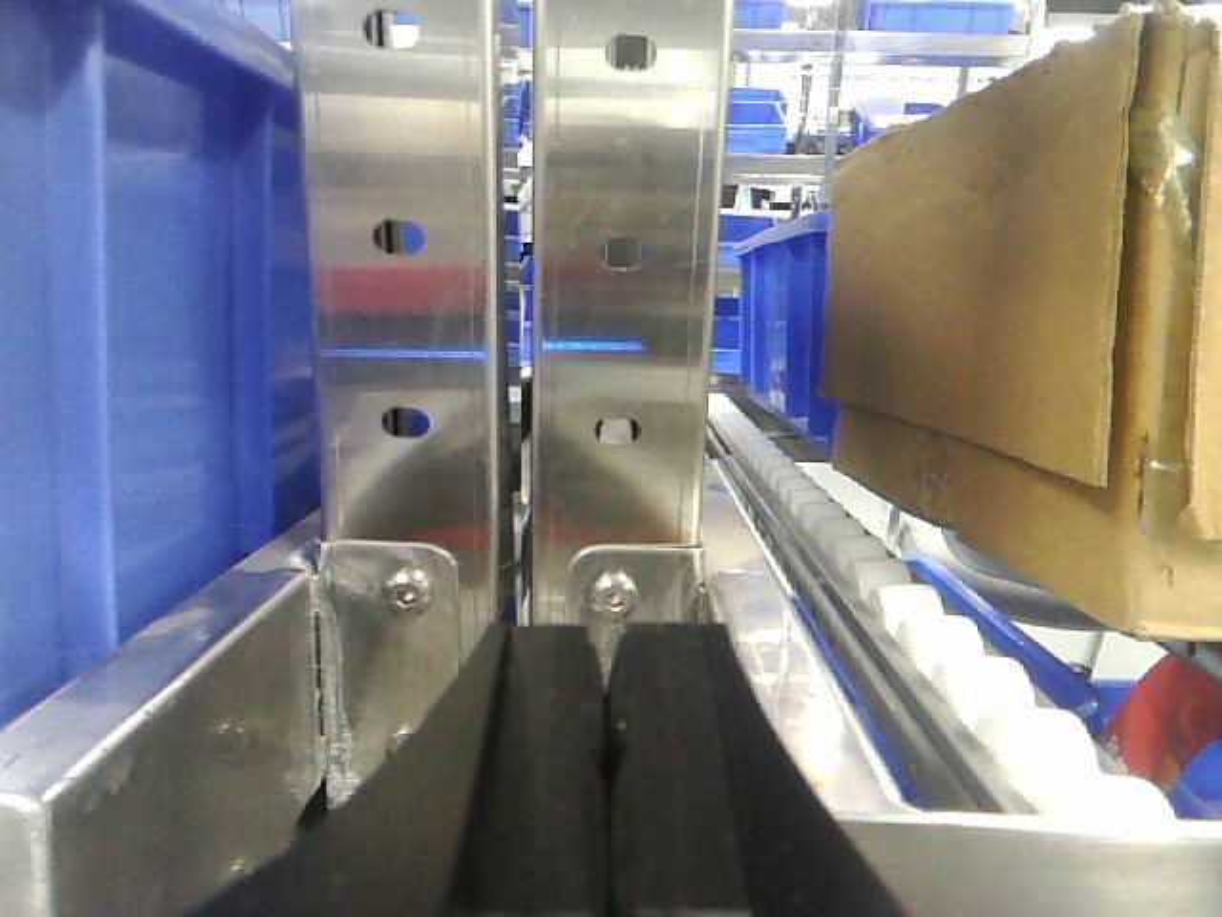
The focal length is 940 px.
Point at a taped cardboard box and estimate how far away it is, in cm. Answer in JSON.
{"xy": [1024, 358], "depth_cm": 36.2}
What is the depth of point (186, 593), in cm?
26.2
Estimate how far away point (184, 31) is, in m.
0.23
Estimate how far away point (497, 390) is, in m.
0.24
